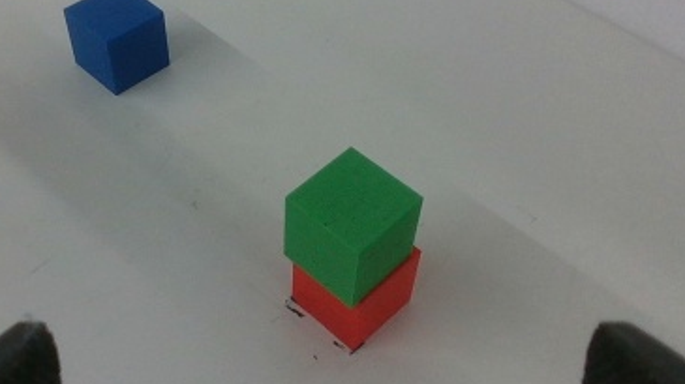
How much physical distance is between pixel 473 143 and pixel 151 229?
231 millimetres

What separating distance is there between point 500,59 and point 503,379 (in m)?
0.276

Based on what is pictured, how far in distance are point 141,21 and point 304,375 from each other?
0.882ft

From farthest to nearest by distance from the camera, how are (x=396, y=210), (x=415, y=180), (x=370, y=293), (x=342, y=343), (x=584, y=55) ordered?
1. (x=584, y=55)
2. (x=415, y=180)
3. (x=342, y=343)
4. (x=370, y=293)
5. (x=396, y=210)

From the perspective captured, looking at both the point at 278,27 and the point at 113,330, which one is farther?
the point at 278,27

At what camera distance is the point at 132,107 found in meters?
0.592

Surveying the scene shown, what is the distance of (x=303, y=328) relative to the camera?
488mm

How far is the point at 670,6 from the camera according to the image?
0.637m

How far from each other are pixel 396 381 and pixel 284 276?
9.1cm

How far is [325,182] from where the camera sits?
16.93 inches

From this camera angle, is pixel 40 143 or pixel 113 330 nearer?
pixel 113 330

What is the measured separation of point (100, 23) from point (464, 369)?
0.327m

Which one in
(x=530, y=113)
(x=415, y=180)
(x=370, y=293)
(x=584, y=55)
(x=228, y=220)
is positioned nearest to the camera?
(x=370, y=293)

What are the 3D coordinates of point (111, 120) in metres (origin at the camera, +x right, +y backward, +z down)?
(-0.162, -0.582, -0.050)

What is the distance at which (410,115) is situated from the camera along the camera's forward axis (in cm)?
61.2

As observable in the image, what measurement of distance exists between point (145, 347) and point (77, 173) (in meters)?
0.142

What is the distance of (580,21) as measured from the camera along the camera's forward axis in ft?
2.300

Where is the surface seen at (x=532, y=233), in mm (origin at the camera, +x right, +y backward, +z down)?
(119, -553, 26)

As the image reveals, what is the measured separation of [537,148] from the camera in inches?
23.77

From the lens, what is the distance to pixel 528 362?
1.608ft

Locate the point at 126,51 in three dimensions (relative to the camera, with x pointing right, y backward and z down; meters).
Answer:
(-0.150, -0.577, -0.098)

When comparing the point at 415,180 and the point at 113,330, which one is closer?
the point at 113,330

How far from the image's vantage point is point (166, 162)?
0.562 m
